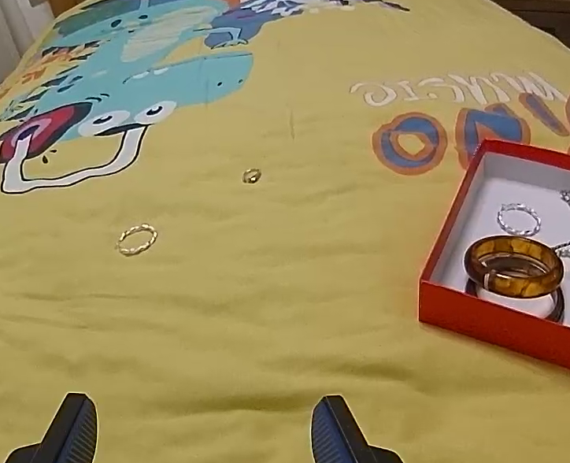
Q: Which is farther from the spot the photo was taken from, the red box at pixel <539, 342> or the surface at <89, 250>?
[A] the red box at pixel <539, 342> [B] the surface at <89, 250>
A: [B]
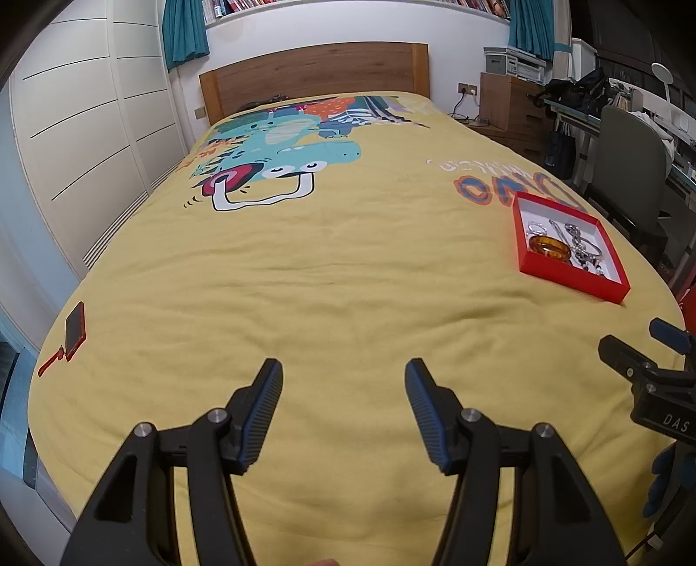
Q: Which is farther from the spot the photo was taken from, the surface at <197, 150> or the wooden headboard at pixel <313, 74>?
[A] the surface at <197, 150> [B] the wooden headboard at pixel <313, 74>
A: [B]
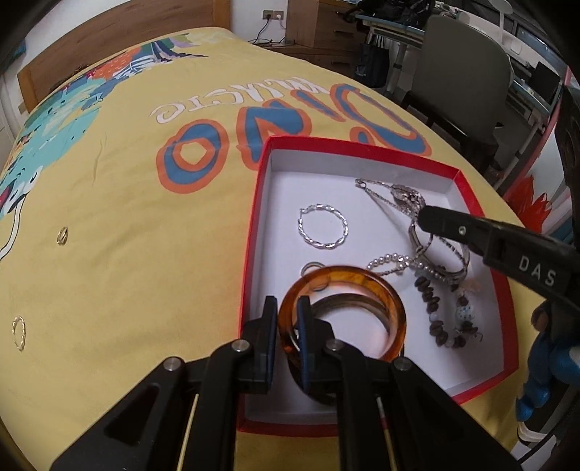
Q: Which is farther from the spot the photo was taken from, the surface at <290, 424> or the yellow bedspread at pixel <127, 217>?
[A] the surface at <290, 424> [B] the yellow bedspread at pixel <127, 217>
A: [B]
